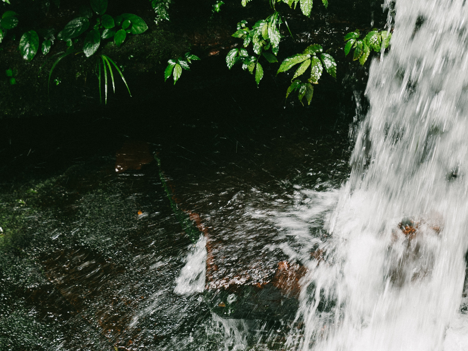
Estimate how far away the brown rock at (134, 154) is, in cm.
382.2
